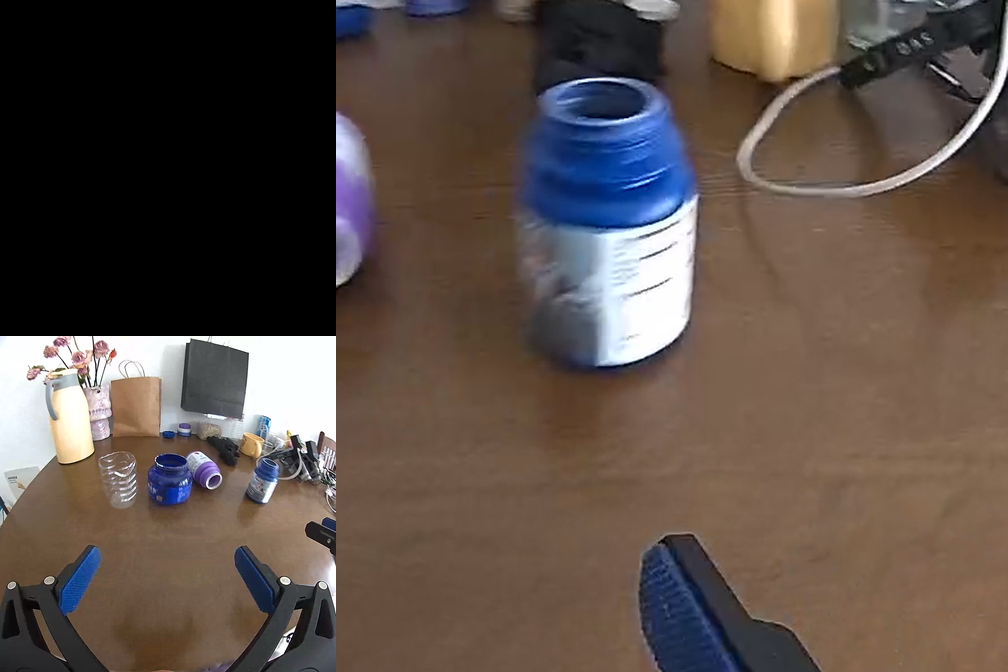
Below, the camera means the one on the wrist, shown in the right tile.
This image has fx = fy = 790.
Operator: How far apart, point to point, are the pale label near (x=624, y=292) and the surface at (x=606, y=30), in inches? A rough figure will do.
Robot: As the crow flies, the pale label near (x=624, y=292) to the surface at (x=606, y=30) is 11 inches.
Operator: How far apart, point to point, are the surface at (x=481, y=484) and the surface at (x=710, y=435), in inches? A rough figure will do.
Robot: As the crow flies, the surface at (x=481, y=484) to the surface at (x=710, y=435) is 3 inches.
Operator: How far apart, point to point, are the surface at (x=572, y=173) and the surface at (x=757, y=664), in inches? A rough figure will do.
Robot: As the crow flies, the surface at (x=572, y=173) to the surface at (x=757, y=664) is 8 inches.
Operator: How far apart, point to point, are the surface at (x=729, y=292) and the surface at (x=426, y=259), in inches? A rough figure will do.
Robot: As the crow flies, the surface at (x=729, y=292) to the surface at (x=426, y=259) is 6 inches.
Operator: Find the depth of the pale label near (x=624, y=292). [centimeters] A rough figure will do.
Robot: Looking through the camera, the pale label near (x=624, y=292) is about 28 centimeters away.
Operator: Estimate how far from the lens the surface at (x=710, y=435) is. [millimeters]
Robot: Measured from the camera, the surface at (x=710, y=435) is 284 millimeters away.
